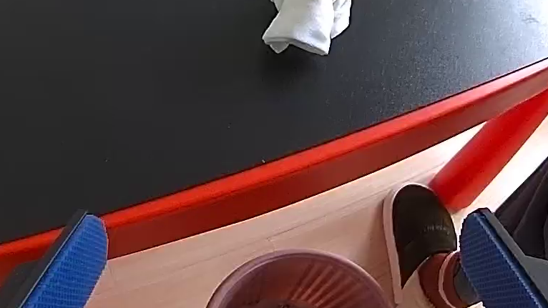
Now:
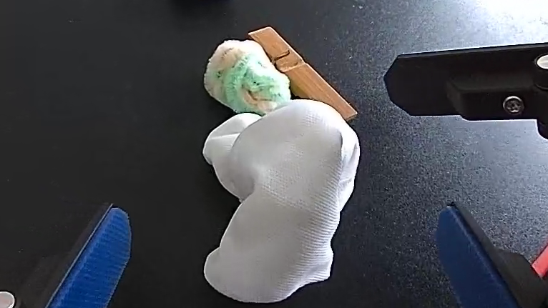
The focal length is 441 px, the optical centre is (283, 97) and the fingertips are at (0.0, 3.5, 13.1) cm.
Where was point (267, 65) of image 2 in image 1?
out of view
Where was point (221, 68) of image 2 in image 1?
out of view
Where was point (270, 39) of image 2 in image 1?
out of view
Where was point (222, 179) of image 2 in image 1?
[276, 4]
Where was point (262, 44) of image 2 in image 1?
out of view
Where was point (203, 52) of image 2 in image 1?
out of view
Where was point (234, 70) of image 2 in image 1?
out of view
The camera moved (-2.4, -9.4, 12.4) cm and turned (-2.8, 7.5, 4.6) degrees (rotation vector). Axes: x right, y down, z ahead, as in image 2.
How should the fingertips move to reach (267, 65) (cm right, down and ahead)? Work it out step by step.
Match in image 1: out of view, so can't triangulate
Depth by eye ~ 16.9 cm
Right of the camera = (x - centre x) * depth / focal length = (267 - 283) * 16.9 / 441 = -0.6 cm
Down from the camera = (y - centre y) * depth / focal length = (65 - 97) * 16.9 / 441 = -1.2 cm
From the fingertips = (right, down, depth) - fingertips = (-0.6, -1.2, 16.9) - (0.0, 3.5, 13.1) = (-0.6, -4.7, 3.8) cm
Would closing now pinch that exact spot? no
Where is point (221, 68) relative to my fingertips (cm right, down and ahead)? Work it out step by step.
Match in image 1: out of view, so can't triangulate
Depth by eye ~ 16.1 cm
Right of the camera = (x - centre x) * depth / focal length = (221 - 283) * 16.1 / 441 = -2.3 cm
Down from the camera = (y - centre y) * depth / focal length = (68 - 97) * 16.1 / 441 = -1.1 cm
From the fingertips = (right, down, depth) - fingertips = (-2.3, -1.1, 16.1) - (0.0, 3.5, 13.1) = (-2.3, -4.6, 3.0) cm
Would closing now pinch that exact spot? no
